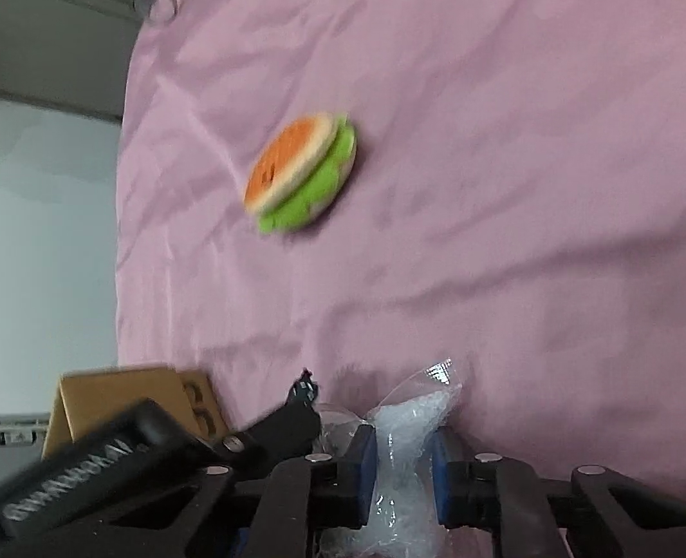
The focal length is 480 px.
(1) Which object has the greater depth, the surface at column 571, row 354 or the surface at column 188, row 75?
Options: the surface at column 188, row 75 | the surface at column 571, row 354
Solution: the surface at column 188, row 75
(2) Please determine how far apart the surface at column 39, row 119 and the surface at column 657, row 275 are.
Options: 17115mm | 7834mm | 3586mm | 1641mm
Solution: 1641mm
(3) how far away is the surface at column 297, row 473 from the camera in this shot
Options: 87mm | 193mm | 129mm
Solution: 87mm
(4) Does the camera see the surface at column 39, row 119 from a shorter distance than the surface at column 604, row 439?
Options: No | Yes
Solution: No
